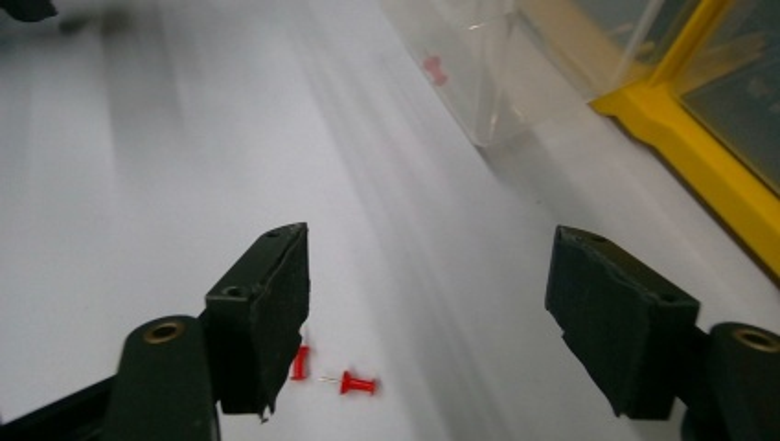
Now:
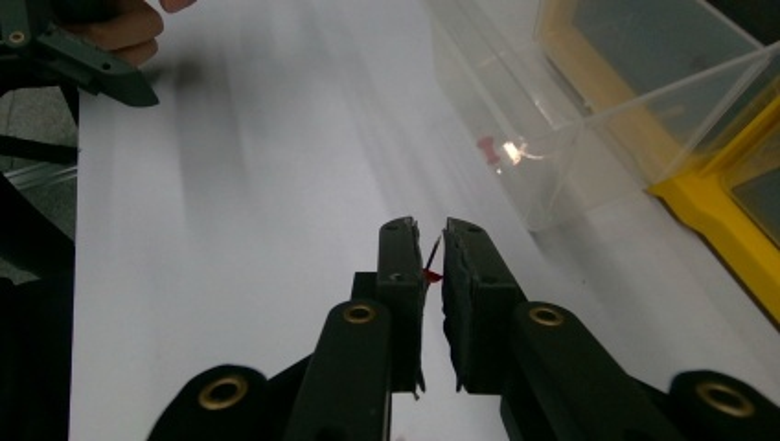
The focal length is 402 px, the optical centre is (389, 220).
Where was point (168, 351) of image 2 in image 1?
[100, 305]
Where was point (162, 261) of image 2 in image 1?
[92, 214]
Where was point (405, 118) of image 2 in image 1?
[352, 54]
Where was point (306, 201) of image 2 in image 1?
[248, 142]
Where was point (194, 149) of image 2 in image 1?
[124, 98]
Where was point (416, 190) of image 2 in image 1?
[365, 124]
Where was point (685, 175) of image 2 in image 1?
[634, 87]
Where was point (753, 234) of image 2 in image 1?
[700, 138]
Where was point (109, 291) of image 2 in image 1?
[31, 248]
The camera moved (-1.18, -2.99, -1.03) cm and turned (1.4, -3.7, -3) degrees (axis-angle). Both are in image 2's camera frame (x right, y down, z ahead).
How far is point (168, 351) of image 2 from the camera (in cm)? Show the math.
Same point in image 1: (100, 305)
Lens distortion: small
Corrected for the turn = (100, 305) rotated by (-1.4, 3.7, 3) degrees = (132, 297)
Parallax in y = 297 - 351 = -54 px
Pixels from centre = 297 - 220 = 77 px
Depth = (focal length * move down - pixels from centre * move ahead) / parallax = (402 * (-2.99) - 77 * (-1.03)) / (-54) = (-1201.98 - (-79.31)) / (-54) = -1122.67 / (-54) = 20.8 cm
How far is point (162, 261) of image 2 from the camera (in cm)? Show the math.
Same point in image 1: (92, 214)
Lens distortion: small
Corrected for the turn = (92, 214) rotated by (-1.4, 3.7, 3) degrees = (131, 210)
Parallax in y = 210 - 261 = -51 px
Pixels from centre = 210 - 220 = -10 px
Depth = (focal length * move down - pixels from centre * move ahead) / parallax = (402 * (-2.99) - (-10) * (-1.03)) / (-51) = (-1201.98 - 10.3) / (-51) = -1212.28 / (-51) = 23.8 cm
